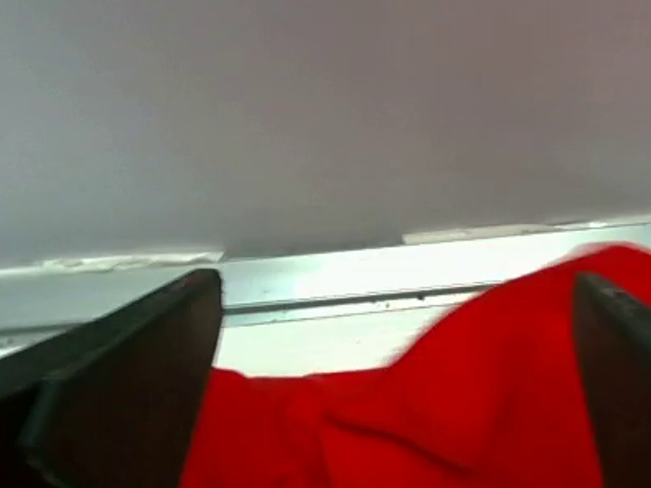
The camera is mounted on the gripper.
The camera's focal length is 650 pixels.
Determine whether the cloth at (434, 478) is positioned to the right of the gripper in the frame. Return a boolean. True
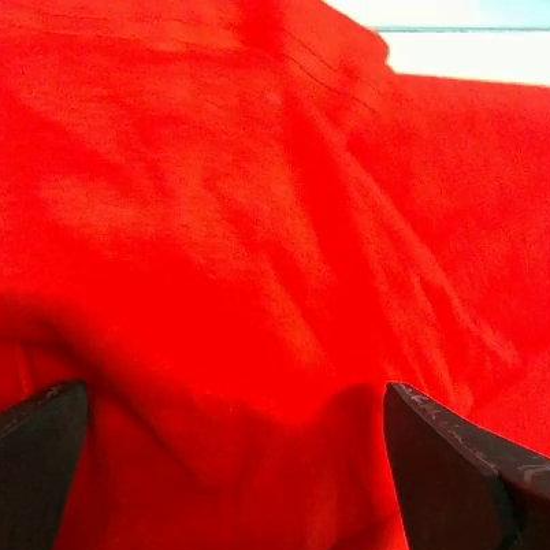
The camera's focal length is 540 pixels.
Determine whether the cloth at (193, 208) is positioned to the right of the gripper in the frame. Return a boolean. False
